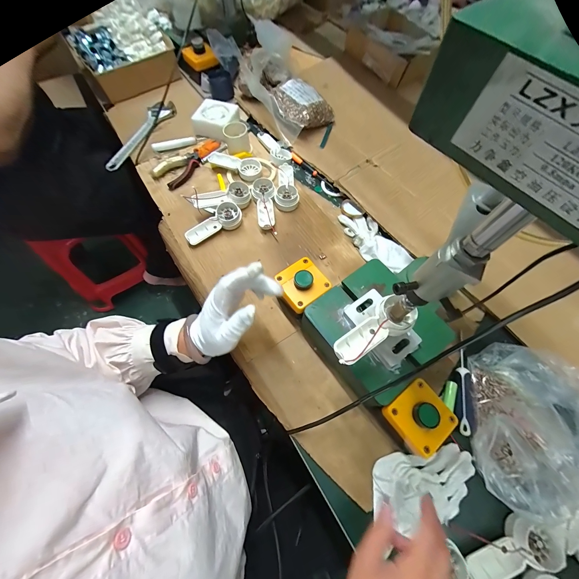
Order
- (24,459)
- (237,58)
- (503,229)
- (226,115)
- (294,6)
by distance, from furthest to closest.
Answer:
(294,6) → (237,58) → (226,115) → (24,459) → (503,229)

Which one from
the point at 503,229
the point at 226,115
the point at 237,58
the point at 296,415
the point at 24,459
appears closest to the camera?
the point at 503,229

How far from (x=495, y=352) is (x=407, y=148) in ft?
1.486

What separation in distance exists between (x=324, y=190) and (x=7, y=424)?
1.809 ft

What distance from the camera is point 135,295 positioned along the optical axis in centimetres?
113.9

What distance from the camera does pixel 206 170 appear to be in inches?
22.01

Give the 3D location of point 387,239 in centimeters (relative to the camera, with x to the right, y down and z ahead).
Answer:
(18.3, -9.3, 48.4)

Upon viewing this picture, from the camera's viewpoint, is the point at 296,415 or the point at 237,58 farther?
the point at 237,58

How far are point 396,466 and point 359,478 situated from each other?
2.01 inches

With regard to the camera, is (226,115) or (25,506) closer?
(25,506)

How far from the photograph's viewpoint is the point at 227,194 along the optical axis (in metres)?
0.501

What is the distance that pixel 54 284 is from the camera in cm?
90.0

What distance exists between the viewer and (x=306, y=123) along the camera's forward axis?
1.843 ft

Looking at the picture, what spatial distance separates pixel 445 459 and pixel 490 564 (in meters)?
0.105

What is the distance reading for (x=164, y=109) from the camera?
0.588 metres

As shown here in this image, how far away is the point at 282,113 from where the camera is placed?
22.50 inches

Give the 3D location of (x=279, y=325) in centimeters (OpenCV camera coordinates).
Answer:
(-1.6, 5.8, 42.2)

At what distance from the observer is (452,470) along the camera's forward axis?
13.23 inches

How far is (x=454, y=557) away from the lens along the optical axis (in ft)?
0.982

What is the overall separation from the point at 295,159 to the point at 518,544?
2.274ft

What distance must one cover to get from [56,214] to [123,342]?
656 millimetres

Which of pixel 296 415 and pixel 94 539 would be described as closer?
pixel 94 539

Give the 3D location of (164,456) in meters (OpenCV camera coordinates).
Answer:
(-0.120, 0.160, 0.249)
